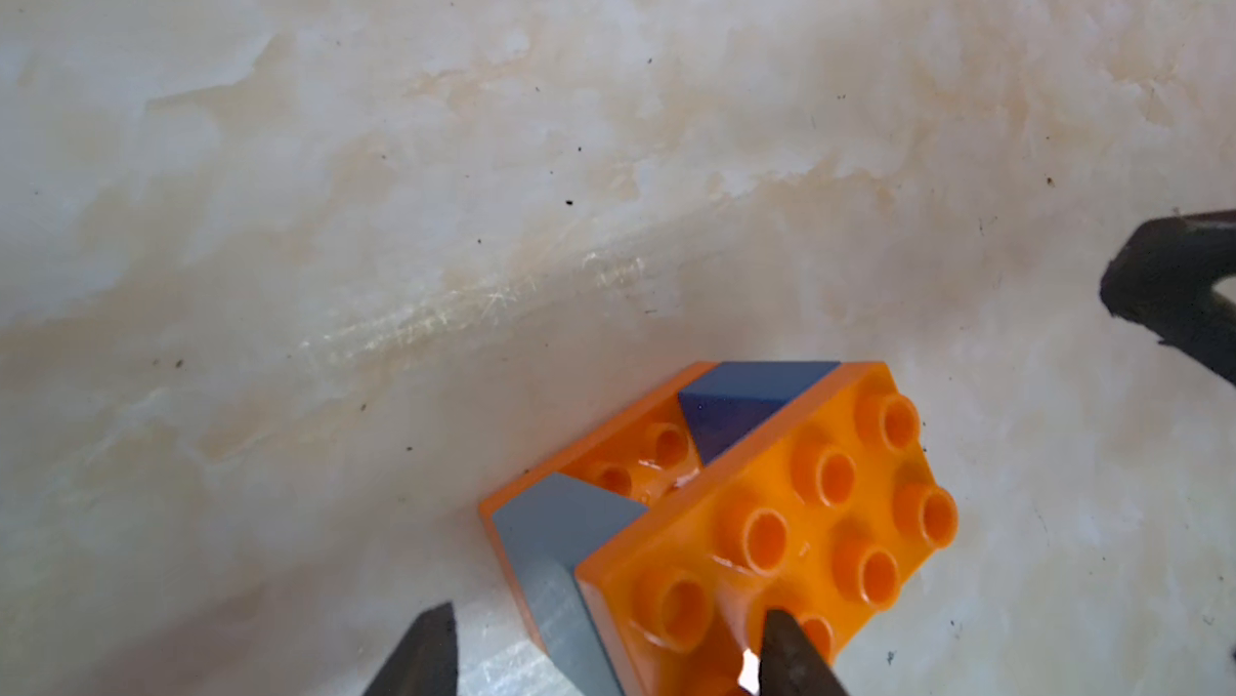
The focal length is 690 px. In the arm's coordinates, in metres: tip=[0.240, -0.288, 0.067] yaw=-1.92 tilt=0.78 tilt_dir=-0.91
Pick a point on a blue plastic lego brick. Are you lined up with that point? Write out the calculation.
Blue plastic lego brick: pixel (732, 411)
Spot straight below the gripper: (606, 637)
Gap right in the picture ≈ 0.042 m
Gap up in the picture ≈ 0.027 m
Picture right, in the arm's axes = (cos(yaw), sin(yaw)) = (cos(-1.92), sin(-1.92)) = (-0.342, -0.940)
Picture up, in the arm's axes = (-sin(yaw), cos(yaw)) = (0.940, -0.342)
Move = gap right × picture right + gap up × picture up = 0.042 × (-0.342, -0.940) + 0.027 × (0.940, -0.342) = (0.011, -0.049) m
Target = tip + move = (0.240, -0.288) + (0.011, -0.049) = (0.251, -0.337) m
Distance to move = √(0.011² + (-0.049)²) = 0.050 m
Lined up (within 0.02 m)? 0.050 ≥ 0.02, so no
